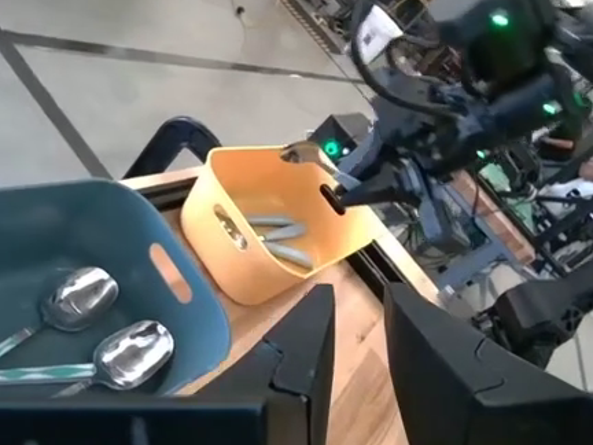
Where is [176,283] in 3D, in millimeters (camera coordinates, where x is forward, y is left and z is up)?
(307, 81, -42)

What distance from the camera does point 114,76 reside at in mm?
2075

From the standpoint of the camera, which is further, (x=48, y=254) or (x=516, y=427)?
(x=48, y=254)

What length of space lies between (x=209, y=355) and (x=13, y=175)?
4.654ft

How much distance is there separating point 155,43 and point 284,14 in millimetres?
2518

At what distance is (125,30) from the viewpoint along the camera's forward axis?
2384mm

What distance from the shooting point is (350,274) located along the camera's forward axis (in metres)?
0.588

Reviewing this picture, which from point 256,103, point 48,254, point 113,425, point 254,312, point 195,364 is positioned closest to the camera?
point 113,425

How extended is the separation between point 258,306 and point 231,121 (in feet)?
7.282

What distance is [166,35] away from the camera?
2652mm

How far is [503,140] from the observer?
339 millimetres

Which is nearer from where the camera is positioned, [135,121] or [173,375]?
[173,375]

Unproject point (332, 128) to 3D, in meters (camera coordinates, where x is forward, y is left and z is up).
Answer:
(2.089, -0.172, 0.440)

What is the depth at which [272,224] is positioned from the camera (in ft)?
1.725

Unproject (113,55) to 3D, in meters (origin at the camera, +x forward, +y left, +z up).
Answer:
(2.170, 0.871, 0.794)

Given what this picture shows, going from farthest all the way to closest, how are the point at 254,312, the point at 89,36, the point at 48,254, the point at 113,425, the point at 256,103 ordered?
the point at 256,103 > the point at 89,36 > the point at 254,312 > the point at 48,254 > the point at 113,425

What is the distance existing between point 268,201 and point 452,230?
26.7 cm

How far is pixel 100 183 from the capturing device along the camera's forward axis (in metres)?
0.295

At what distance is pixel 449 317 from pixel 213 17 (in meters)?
3.622

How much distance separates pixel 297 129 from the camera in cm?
306.3

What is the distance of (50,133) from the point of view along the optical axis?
1612 millimetres

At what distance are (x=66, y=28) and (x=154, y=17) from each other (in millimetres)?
747

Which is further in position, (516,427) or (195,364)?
(195,364)
